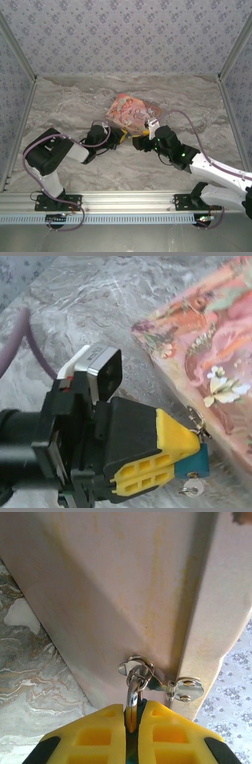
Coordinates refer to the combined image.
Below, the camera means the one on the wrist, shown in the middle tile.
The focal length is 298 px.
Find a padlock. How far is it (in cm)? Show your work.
Pixel: (198, 461)
Opposite edges: (176, 462), (208, 460)
Span in the image = √((208 − 176)² + (462 − 460)²) = 32 px
True span ≈ 2.4 cm
Distance = focal length × true span ÷ span in the image = 298 × 2.4 ÷ 32 = 22.3 cm
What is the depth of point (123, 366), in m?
0.387
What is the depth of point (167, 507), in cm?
26.5
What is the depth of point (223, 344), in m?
0.233
